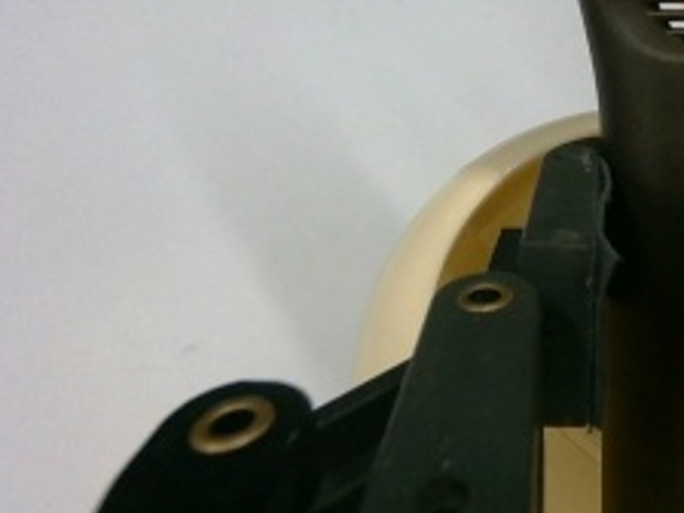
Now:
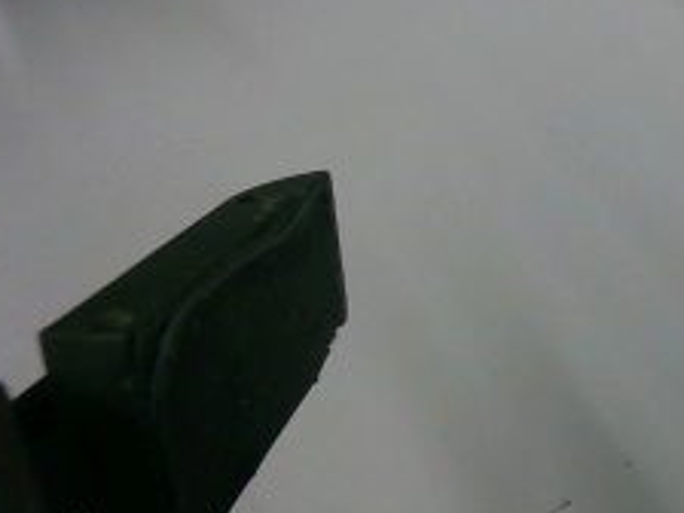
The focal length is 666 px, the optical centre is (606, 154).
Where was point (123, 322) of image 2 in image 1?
on the gripper
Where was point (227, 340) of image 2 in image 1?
on the gripper
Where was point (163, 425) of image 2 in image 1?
on the gripper
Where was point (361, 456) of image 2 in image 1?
out of view
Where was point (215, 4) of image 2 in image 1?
out of view
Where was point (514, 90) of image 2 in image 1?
out of view
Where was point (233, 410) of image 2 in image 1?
on the gripper
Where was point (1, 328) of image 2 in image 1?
out of view
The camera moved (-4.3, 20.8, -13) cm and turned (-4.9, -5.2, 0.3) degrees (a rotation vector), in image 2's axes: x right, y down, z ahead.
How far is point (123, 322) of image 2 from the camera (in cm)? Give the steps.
In image 1: it moves with the camera, so can't triangulate
Depth ≈ 5.4 cm
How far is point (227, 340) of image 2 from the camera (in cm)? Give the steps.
In image 1: it moves with the camera, so can't triangulate
Depth ≈ 6.2 cm
